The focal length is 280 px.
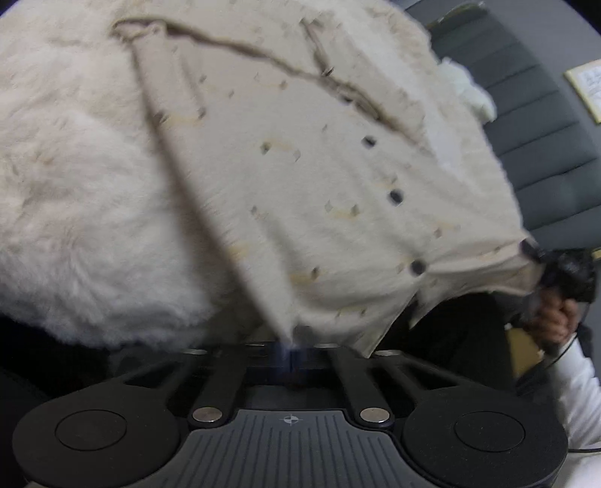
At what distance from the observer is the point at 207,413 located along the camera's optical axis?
62 millimetres

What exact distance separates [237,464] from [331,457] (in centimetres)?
2.0

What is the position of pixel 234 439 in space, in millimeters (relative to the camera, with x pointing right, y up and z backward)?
(-12, -40, -55)

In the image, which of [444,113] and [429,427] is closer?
[429,427]

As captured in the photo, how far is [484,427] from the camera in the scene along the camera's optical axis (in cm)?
4.9

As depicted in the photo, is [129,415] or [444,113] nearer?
[129,415]

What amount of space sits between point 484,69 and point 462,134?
0.74 meters

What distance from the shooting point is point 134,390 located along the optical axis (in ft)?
0.21

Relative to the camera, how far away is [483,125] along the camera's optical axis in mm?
993

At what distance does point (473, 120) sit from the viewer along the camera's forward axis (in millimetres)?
839

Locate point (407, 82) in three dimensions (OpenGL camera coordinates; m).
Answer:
(0.324, 0.493, -0.596)

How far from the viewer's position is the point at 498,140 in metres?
0.94

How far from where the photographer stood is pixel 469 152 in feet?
2.49

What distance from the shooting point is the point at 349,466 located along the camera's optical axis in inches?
1.84

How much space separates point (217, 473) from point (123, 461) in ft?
0.07
